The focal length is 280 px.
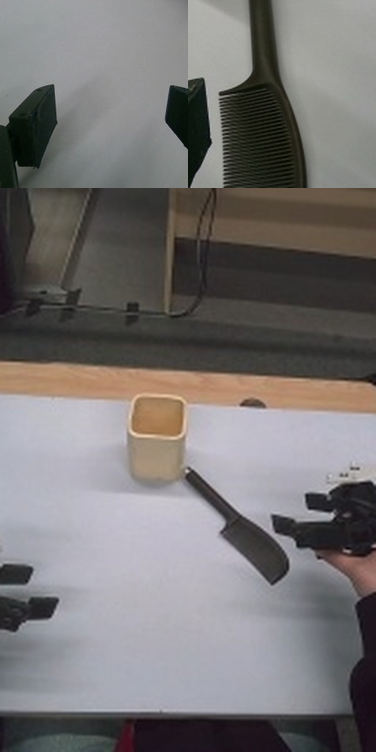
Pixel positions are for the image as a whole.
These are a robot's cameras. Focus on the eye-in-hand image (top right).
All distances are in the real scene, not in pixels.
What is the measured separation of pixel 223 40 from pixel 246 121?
7.9 cm

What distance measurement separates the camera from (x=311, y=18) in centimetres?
22.8

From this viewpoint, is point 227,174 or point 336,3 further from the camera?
point 336,3

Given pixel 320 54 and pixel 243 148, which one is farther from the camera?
pixel 320 54

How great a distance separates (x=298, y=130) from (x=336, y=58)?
0.062 meters

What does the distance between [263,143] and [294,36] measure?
0.090 metres

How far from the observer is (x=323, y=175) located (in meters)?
0.164

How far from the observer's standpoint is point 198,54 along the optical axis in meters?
0.228

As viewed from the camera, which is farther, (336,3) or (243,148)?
(336,3)

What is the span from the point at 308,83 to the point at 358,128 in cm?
4.7

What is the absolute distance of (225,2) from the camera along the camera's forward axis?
25.4cm

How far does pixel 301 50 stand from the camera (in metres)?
0.213

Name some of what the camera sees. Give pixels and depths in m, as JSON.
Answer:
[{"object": "comb", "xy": [268, 165], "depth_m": 0.172}]

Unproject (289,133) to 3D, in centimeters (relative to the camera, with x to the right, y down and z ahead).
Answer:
(0.5, 2.5, 17.9)

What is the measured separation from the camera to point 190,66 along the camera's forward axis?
22.4 centimetres

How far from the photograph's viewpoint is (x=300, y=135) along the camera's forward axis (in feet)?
0.586

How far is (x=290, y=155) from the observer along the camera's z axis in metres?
0.172

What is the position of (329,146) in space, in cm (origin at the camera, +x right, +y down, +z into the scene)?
(2.9, 3.2, 17.2)
